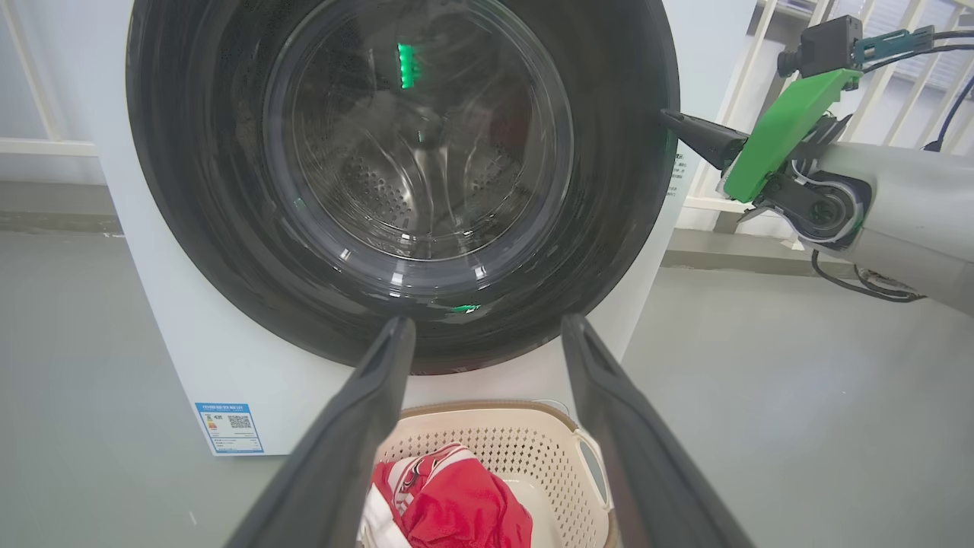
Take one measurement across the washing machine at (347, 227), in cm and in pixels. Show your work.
Actual span ~ 60.9 cm
Edges: (123, 227), (672, 227)
Apparent span = 672 - 123 = 549 px
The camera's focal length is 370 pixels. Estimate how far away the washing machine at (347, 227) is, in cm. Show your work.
Distance from the camera = focal length * actual span / apparent span = 370 * 60.9 / 549 = 41.0 cm
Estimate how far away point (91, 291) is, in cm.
88.9
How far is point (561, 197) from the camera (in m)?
0.412
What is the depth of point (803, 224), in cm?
24.0
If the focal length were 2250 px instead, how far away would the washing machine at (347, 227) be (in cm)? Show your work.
Distance from the camera = focal length * actual span / apparent span = 2250 * 60.9 / 549 = 249.6 cm
